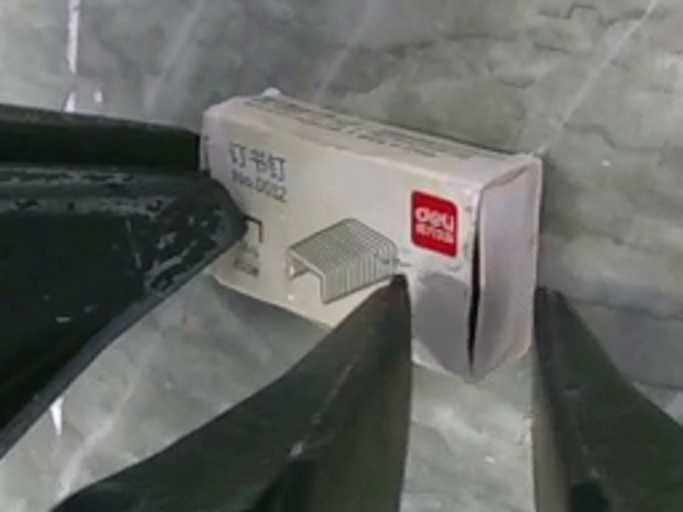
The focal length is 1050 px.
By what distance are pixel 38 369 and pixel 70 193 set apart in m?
0.028

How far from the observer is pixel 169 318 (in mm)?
222

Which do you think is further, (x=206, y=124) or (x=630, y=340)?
(x=206, y=124)

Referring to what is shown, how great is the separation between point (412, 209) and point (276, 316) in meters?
0.059

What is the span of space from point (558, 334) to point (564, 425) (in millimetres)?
25

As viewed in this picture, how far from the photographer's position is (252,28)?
0.181m

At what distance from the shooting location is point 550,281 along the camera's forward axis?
0.157 m

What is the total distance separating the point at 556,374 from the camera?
11.2cm

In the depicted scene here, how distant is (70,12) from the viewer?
0.211 metres

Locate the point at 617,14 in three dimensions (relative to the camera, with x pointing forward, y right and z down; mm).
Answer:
(136, 37, -32)

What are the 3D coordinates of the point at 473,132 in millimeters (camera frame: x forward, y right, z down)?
(158, 20, -19)

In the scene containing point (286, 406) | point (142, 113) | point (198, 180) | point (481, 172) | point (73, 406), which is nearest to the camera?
point (286, 406)

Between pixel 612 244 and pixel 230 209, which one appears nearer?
pixel 612 244

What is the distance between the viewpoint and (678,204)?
139 millimetres

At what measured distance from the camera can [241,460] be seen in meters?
0.090

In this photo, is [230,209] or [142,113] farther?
[142,113]

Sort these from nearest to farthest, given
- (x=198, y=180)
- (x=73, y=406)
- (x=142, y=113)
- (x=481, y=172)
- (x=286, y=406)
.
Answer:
(x=286, y=406)
(x=481, y=172)
(x=198, y=180)
(x=142, y=113)
(x=73, y=406)

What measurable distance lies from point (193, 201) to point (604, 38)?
2.63 inches

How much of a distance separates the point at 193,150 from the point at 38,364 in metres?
0.041

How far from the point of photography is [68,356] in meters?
0.164

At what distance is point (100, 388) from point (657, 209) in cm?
14.6

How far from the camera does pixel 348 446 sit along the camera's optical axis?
0.106 m

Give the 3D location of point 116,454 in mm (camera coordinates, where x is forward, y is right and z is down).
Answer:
(250, -50, 44)
